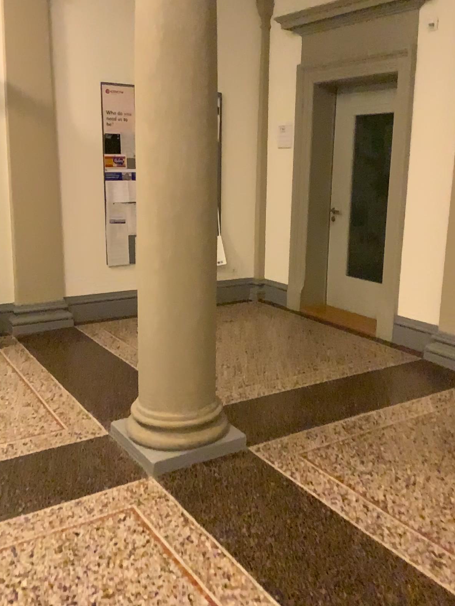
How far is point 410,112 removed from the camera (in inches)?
180

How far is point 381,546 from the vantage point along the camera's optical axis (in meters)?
2.37

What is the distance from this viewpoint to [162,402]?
3023mm

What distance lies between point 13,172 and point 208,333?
2.64m

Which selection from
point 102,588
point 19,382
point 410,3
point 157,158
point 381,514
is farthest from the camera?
point 410,3

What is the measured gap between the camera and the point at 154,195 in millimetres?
2805

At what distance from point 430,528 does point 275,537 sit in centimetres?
63

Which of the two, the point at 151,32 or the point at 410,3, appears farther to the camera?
the point at 410,3

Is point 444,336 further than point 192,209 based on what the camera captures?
Yes

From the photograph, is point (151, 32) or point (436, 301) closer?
point (151, 32)

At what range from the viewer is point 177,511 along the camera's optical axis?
2.58 m

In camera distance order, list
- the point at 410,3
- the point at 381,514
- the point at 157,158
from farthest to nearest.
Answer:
1. the point at 410,3
2. the point at 157,158
3. the point at 381,514

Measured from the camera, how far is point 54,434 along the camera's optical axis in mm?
3263

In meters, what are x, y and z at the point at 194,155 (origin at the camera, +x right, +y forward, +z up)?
(-0.15, 2.80, 0.68)

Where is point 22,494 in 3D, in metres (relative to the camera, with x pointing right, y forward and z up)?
(-0.89, 2.71, -0.83)

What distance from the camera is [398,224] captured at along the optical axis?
4.80 meters

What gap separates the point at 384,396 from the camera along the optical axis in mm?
3829

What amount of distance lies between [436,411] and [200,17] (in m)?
2.52

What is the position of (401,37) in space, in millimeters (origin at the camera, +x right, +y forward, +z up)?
(1354, 4627, 2063)

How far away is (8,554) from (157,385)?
0.98 meters

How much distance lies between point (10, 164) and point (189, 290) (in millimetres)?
2613

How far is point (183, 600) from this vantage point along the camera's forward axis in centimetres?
209

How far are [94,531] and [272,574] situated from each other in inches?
28.3
